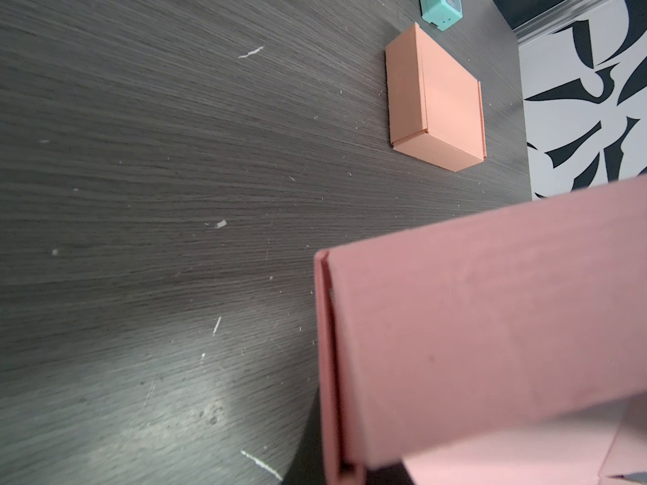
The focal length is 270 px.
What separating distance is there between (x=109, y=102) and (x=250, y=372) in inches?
6.38

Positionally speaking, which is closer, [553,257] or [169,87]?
[553,257]

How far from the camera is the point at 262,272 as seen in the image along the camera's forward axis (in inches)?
7.50

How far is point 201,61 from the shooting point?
0.17m

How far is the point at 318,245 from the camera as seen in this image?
21.9cm

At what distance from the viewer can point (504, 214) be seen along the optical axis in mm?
66

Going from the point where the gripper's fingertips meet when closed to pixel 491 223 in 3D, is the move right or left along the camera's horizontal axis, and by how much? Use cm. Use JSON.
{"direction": "right", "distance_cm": 3.5}

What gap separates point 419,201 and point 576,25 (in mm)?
681

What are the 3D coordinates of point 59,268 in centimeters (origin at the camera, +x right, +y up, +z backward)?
(-11.8, -1.1, -13.3)

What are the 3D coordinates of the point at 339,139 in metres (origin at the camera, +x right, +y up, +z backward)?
(0.015, 0.086, -0.238)

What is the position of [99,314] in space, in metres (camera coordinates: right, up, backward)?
(-0.106, -0.032, -0.140)

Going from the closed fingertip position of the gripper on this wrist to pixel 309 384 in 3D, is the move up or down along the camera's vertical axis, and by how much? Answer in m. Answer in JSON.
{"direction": "down", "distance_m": 0.052}

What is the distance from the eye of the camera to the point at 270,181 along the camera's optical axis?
0.20 metres

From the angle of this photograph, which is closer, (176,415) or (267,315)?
(176,415)

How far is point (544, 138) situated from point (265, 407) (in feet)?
2.63

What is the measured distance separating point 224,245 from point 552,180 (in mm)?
767

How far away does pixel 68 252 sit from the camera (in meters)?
0.14

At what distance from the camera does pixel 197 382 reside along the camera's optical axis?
0.16 meters

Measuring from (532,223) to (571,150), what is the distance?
2.504 feet

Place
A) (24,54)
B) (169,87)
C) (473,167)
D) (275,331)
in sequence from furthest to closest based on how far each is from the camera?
(473,167), (275,331), (169,87), (24,54)

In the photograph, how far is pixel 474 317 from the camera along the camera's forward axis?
0.185 feet

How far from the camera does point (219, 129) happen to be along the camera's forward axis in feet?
0.58

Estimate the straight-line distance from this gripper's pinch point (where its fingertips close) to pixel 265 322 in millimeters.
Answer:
104

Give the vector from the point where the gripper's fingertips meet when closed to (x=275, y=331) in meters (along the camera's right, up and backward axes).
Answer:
(-0.039, -0.010, -0.098)

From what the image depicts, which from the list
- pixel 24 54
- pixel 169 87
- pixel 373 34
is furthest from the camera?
pixel 373 34

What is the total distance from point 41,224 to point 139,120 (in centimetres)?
6.4

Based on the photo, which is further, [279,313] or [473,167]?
[473,167]
